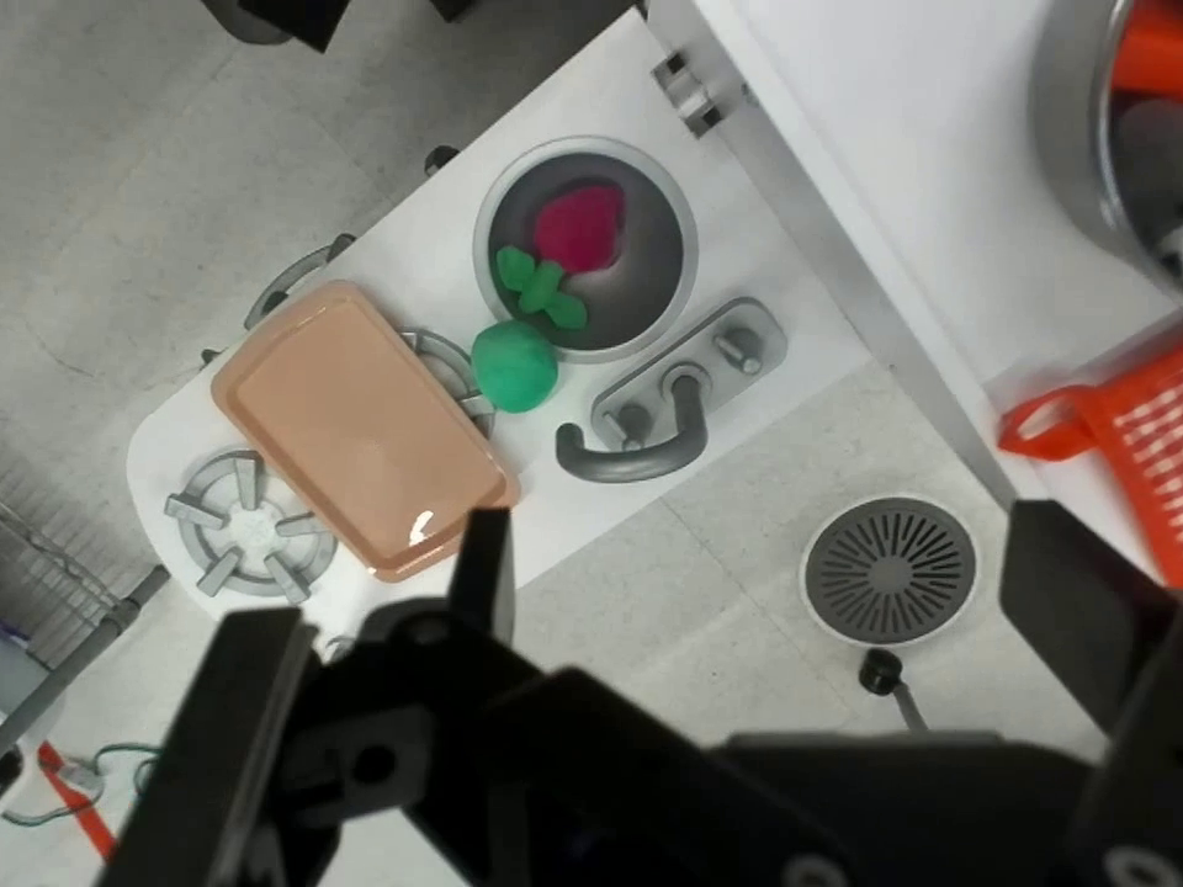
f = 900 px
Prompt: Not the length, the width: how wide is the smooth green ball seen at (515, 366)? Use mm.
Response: Roughly 68 millimeters

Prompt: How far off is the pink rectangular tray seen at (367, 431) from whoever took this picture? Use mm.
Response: Roughly 697 millimeters

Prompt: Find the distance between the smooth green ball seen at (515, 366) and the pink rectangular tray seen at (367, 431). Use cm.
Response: Roughly 13.6 centimeters

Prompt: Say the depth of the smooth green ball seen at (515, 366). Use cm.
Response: Roughly 64.8 centimeters

